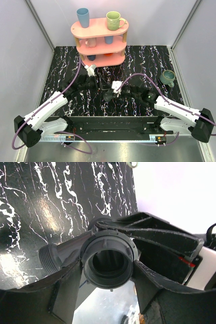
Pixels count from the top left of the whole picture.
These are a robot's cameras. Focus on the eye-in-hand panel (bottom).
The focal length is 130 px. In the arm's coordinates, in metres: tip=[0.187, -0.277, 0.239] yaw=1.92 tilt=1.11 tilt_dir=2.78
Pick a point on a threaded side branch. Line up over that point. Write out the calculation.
Threaded side branch: pixel (47, 260)
Going straight down, the gripper lands at: (99, 260)
Gap right in the picture ≈ -0.025 m
Gap up in the picture ≈ -0.008 m
Picture right, in the arm's axes = (cos(yaw), sin(yaw)) = (cos(1.92), sin(1.92)) = (-0.342, 0.940)
Picture up, in the arm's axes = (-sin(yaw), cos(yaw)) = (-0.940, -0.342)
Move = gap right · picture right + gap up · picture up = -0.025 · (-0.342, 0.940) + (-0.008) · (-0.940, -0.342) = (0.016, -0.021) m
Goal = tip + move = (0.187, -0.277) + (0.016, -0.021) = (0.203, -0.298) m
Distance to move = √(0.016² + (-0.021)²) = 0.026 m
Lined up to begin with (within 0.02 m)? 0.026 ≥ 0.02, so no
